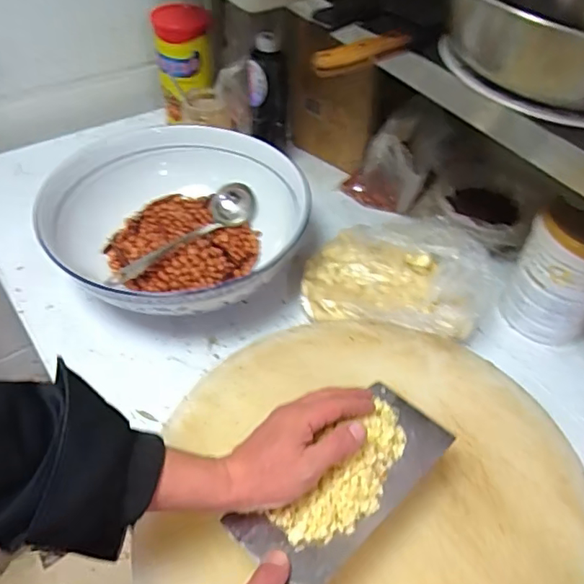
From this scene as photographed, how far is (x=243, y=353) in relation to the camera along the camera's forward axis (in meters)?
0.647

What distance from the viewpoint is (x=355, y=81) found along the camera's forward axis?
882 mm

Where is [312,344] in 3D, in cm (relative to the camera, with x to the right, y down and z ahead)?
(2.7, 6.6, 66.0)

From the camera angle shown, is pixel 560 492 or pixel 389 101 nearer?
pixel 560 492

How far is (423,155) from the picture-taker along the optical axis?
93.1cm

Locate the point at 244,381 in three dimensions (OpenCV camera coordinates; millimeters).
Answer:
(-55, 105, 624)

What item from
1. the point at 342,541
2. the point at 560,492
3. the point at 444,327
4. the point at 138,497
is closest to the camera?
the point at 138,497

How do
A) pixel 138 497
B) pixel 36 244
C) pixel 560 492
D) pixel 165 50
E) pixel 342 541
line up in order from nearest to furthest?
1. pixel 138 497
2. pixel 342 541
3. pixel 560 492
4. pixel 36 244
5. pixel 165 50

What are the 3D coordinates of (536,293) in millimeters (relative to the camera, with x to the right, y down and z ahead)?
(329, 3, 696)

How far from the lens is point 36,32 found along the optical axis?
107.6 centimetres

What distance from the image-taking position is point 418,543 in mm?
493

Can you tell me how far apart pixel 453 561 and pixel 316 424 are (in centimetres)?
20.1

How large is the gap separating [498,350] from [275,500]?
1.494 feet

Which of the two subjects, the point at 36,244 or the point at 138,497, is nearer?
the point at 138,497

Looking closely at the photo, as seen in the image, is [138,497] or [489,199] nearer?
[138,497]

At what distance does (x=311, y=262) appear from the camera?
2.580 ft

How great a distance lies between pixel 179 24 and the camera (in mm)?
956

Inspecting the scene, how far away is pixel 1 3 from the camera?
3.312 feet

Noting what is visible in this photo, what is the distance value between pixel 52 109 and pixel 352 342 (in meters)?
0.783

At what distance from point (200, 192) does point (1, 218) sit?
1.062 ft

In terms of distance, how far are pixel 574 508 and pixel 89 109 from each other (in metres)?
1.065

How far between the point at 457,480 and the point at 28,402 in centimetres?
41.7

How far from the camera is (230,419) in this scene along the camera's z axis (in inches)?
23.30
